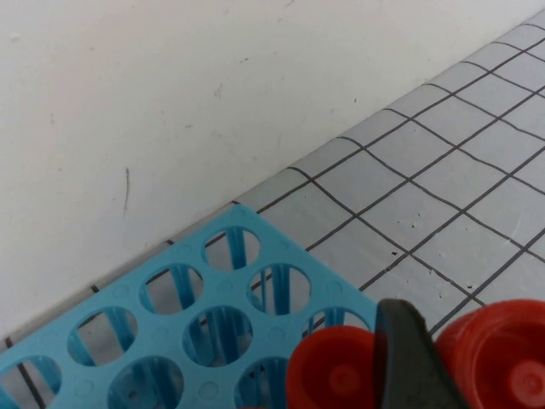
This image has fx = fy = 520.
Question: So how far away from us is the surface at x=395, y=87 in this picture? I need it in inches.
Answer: Depth: 15.7in.

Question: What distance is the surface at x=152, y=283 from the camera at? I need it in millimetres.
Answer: Somewhere near 284mm.

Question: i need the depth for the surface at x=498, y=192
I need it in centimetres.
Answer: 32.3cm, roughly.

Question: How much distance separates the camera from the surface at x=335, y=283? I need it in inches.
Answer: It's 8.1in away.

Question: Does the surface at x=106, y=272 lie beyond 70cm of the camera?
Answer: No.

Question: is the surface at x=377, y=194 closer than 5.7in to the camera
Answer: No.

